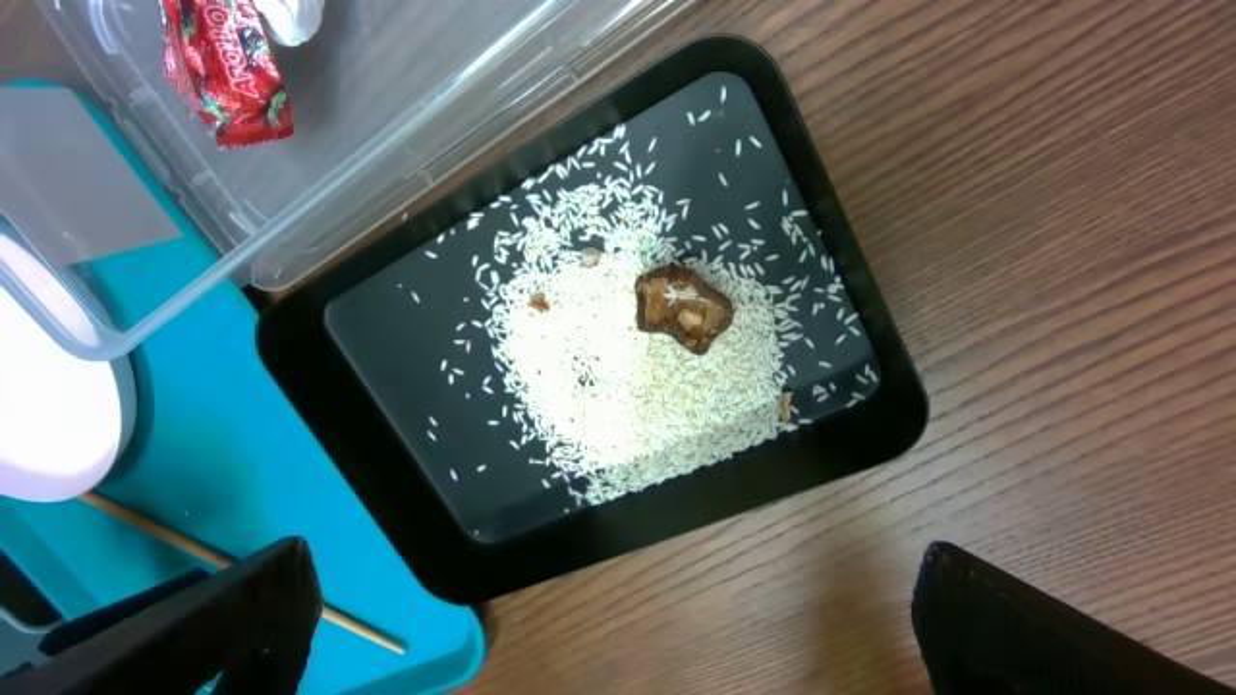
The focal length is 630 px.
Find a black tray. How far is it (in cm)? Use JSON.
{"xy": [474, 566], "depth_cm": 35.8}
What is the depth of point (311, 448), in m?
0.369
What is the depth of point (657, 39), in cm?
26.0
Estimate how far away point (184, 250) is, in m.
0.338
